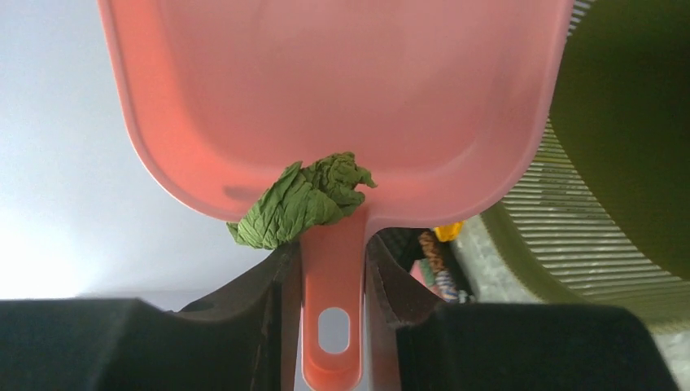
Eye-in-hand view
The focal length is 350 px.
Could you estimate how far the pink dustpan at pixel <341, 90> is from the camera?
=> The pink dustpan at pixel <341, 90> sits about 5.5in away.
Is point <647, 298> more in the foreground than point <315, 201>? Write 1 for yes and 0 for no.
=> 0
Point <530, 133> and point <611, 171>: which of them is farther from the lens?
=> Point <611, 171> is more distant.
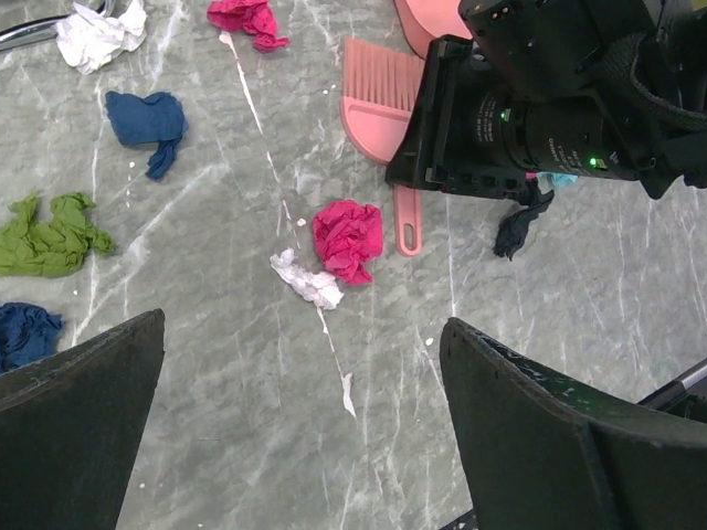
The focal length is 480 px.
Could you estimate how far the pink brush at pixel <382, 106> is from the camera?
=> The pink brush at pixel <382, 106> sits about 16.5in away.
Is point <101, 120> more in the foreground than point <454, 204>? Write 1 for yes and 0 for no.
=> 1
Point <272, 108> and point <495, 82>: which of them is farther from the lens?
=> Point <272, 108> is more distant.
